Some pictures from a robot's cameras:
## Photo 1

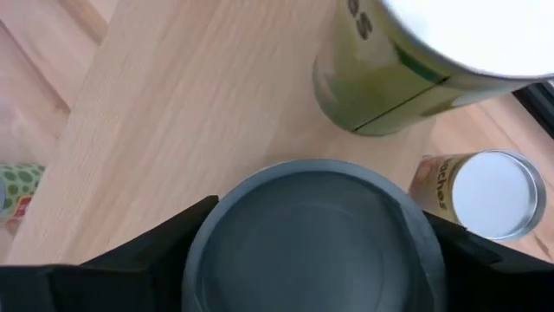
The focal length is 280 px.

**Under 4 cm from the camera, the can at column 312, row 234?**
Nope.

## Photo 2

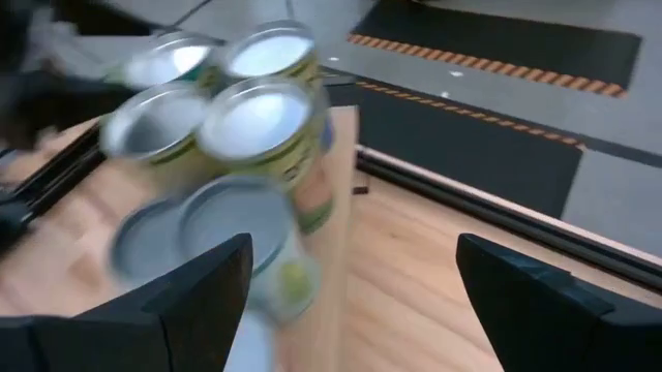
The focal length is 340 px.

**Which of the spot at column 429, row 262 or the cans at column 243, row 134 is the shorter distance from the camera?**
The cans at column 243, row 134.

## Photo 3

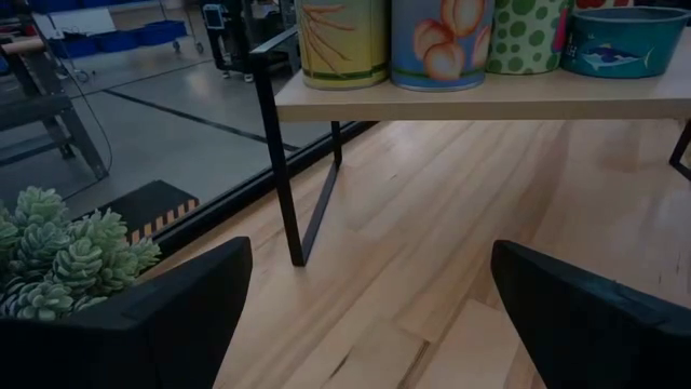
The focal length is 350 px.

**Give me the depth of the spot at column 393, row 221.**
35.4 cm.

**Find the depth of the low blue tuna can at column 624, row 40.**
21.3 cm.

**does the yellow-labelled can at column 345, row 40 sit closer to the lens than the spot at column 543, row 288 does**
Nope.

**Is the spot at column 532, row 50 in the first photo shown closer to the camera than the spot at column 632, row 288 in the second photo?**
Yep.

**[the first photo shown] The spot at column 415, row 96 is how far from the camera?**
8.3 cm.

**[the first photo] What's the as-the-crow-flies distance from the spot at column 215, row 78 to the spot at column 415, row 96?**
11.3 cm.

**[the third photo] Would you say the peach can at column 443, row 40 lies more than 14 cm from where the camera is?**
Yep.

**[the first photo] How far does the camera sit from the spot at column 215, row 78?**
16.1 cm.

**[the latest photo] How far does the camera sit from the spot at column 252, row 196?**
40.2 cm.

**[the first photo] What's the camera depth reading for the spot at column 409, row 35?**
6.1 cm.

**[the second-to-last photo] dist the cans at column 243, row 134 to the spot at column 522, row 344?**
16.3 cm.

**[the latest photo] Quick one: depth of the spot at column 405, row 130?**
53.8 cm.

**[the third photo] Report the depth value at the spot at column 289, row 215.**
28.1 cm.

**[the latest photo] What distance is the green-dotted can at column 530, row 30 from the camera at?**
22.9 cm.

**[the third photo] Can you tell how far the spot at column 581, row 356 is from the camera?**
7.4 cm.

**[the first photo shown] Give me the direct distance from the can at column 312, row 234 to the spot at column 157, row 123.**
11.9 cm.

